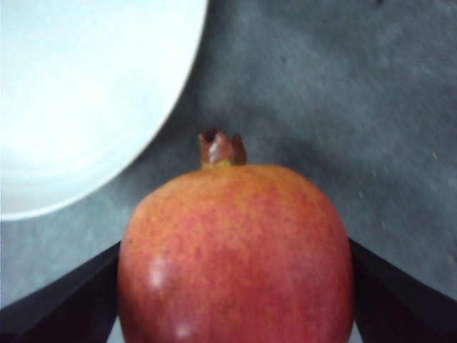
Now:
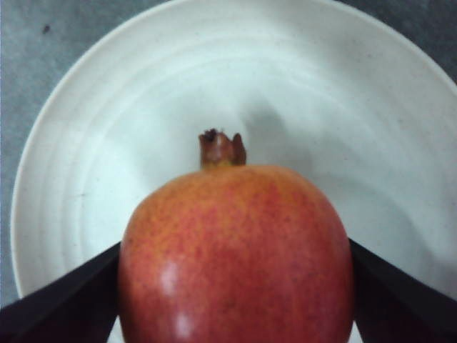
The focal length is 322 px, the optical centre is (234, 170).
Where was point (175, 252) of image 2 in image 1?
moved
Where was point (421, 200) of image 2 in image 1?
out of view
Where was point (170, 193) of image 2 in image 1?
moved
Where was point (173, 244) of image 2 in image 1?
moved
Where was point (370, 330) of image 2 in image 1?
on the gripper
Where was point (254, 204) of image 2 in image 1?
moved
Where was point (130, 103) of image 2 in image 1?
out of view
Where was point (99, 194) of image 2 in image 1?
out of view
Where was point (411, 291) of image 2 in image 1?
on the gripper
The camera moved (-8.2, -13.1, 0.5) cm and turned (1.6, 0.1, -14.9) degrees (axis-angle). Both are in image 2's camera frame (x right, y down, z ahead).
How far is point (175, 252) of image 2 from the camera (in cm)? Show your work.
Match in image 1: it moved, so can't triangulate
Depth ≈ 7.7 cm
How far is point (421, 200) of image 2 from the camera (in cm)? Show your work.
Match in image 1: out of view, so can't triangulate
Depth ≈ 13.3 cm
